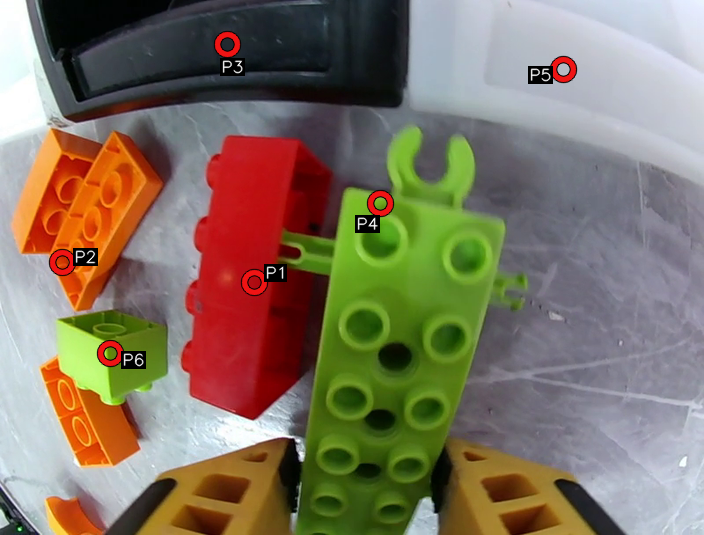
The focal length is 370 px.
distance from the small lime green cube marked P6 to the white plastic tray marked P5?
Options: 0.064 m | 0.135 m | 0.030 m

0.135 m

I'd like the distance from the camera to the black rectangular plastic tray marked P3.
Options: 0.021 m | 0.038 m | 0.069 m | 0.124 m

0.069 m

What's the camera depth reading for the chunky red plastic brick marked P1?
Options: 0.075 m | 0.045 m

0.075 m

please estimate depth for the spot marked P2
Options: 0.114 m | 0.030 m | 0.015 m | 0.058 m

0.114 m

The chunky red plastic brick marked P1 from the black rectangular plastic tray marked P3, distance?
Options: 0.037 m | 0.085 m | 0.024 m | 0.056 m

0.056 m

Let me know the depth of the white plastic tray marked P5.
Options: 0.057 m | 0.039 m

0.057 m

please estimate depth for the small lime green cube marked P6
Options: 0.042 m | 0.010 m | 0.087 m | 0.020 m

0.087 m

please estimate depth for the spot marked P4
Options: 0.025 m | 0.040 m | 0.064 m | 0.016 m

0.064 m

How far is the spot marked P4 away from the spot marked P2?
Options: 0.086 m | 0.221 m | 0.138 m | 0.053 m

0.138 m

